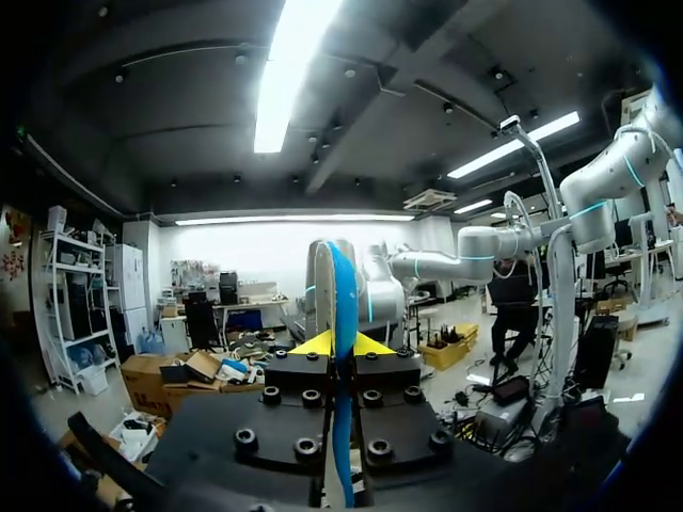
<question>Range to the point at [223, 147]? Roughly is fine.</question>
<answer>roughly 314 cm</answer>
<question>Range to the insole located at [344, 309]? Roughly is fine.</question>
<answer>roughly 10 cm</answer>
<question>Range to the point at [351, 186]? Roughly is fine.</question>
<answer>roughly 529 cm</answer>
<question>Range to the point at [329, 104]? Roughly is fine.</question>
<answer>roughly 261 cm</answer>
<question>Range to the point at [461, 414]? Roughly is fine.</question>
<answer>roughly 114 cm</answer>
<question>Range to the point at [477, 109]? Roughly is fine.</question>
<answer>roughly 231 cm</answer>
